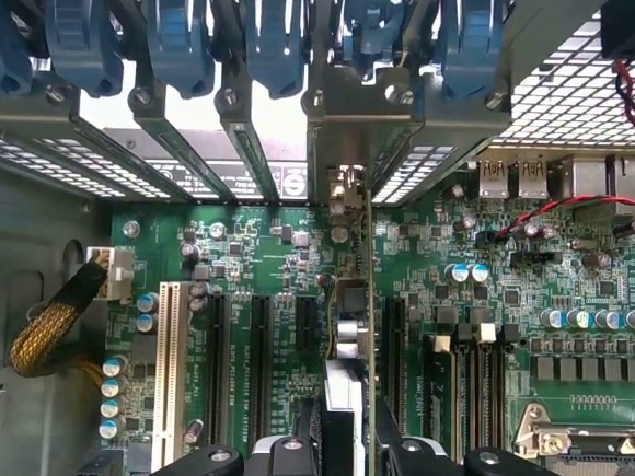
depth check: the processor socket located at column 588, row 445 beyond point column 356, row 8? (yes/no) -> Yes
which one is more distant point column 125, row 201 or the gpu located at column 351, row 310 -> Point column 125, row 201
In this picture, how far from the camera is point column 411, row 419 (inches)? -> 7.9 inches
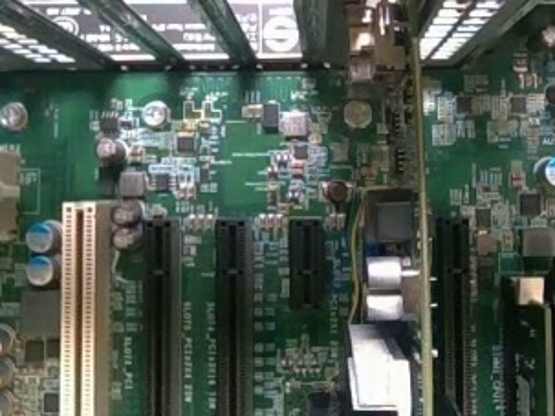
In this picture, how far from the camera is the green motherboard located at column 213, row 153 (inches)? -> 8.3 inches
